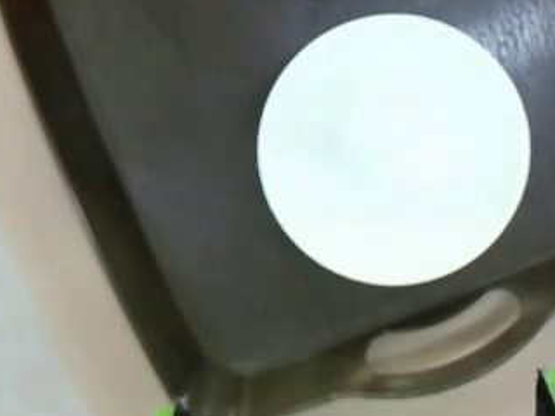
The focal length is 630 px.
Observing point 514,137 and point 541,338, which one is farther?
point 541,338

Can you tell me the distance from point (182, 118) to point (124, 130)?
33 mm

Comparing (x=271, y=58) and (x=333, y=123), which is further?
(x=271, y=58)

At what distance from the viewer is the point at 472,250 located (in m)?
0.257

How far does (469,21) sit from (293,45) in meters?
0.088

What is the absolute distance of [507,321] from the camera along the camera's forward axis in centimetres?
30.2

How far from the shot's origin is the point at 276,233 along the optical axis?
12.63 inches

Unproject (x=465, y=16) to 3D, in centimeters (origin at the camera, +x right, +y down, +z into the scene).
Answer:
(9.2, -9.4, 28.9)

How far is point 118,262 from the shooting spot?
313mm

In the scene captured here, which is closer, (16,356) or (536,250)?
(536,250)

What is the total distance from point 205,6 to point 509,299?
215 millimetres

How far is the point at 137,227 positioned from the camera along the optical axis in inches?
12.90

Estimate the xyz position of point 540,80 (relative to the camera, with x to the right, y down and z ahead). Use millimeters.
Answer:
(131, -63, 291)

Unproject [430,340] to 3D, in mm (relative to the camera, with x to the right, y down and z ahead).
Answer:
(78, 70, 315)

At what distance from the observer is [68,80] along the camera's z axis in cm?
31.3

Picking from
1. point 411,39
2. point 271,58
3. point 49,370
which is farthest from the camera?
point 49,370

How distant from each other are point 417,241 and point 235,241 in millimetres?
104

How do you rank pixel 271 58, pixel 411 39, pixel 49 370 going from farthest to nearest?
pixel 49 370
pixel 271 58
pixel 411 39

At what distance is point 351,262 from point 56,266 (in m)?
0.175

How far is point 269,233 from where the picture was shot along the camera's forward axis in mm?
321

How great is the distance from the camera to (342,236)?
26.1 cm

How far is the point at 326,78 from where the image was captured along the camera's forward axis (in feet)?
0.823

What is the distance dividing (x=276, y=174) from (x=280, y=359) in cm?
12.3
